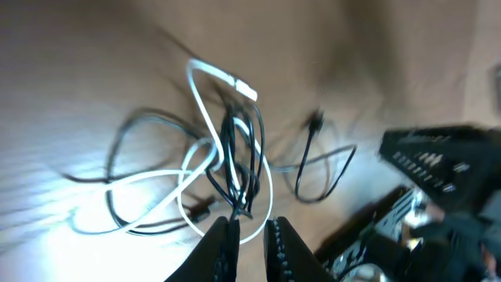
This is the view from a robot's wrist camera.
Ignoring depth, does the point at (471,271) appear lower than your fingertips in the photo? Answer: Yes.
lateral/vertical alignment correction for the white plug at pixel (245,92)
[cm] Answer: Left by 0.7 cm and up by 0.2 cm.
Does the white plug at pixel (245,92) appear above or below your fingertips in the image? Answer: Above.
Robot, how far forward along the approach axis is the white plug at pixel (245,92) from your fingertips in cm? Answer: 18.4 cm.
